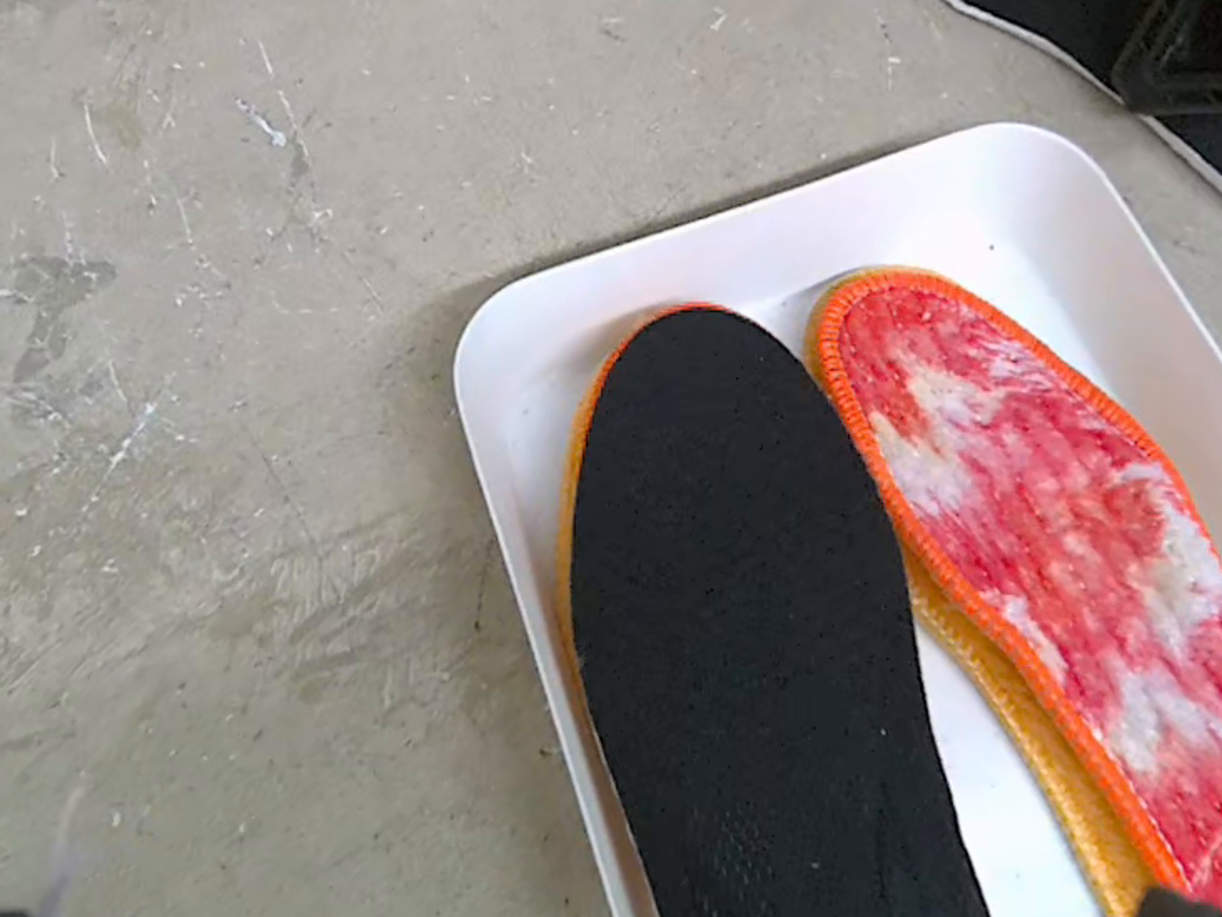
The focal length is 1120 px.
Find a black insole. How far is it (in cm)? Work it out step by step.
Position in the image: (743, 622)
Opposite edges: (656, 905), (955, 818)
Size in pixels = sqrt((955 - 656)^2 + (905 - 818)^2) = 311 px
True size ≈ 6.7 cm
Distance from the camera = focal length * true size / size in pixels = 1120 * 6.7 / 311 = 24.1 cm
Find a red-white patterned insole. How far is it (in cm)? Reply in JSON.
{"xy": [1054, 531], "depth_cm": 28.5}
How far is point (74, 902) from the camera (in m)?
0.269
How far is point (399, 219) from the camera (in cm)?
35.9
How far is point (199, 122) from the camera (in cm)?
37.9
